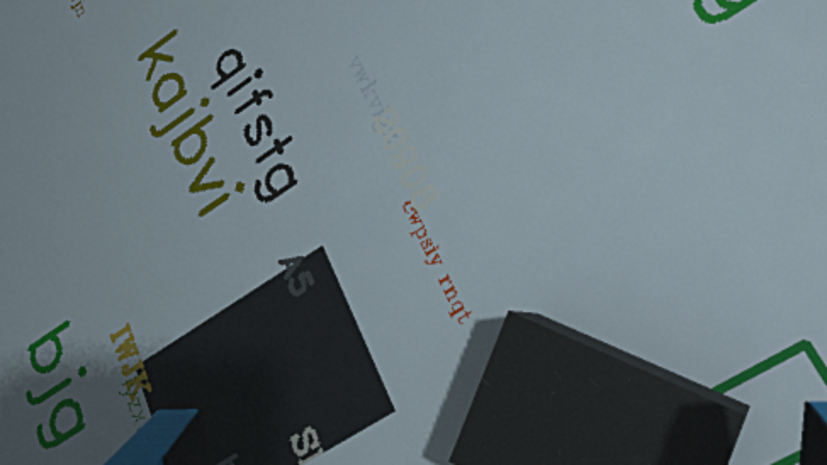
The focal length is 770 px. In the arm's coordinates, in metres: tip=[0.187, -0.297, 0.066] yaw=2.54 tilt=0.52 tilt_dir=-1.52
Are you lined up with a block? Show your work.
Block: at (600, 440)
Spot straight below the gripper: (578, 423)
Gap right in the picture: about 0.006 m
Gap up in the picture: about -0.005 m
Picture right, in the arm's axes = (cos(yaw), sin(yaw)) = (cos(2.54), sin(2.54)) = (-0.824, 0.566)
Picture up, in the arm's axes = (-sin(yaw), cos(yaw)) = (-0.566, -0.824)
Move = gap right * picture right + gap up * picture up = 0.006 * (-0.824, 0.566) + (-0.005) * (-0.566, -0.824) = (-0.002, 0.008) m
New position = tip + move = (0.187, -0.297) + (-0.002, 0.008) = (0.185, -0.289) m
Length of the move = sqrt((-0.002)^2 + 0.008^2) = 0.008 m
Lined up (within 0.02 m)? 0.008 < 0.02, so yes
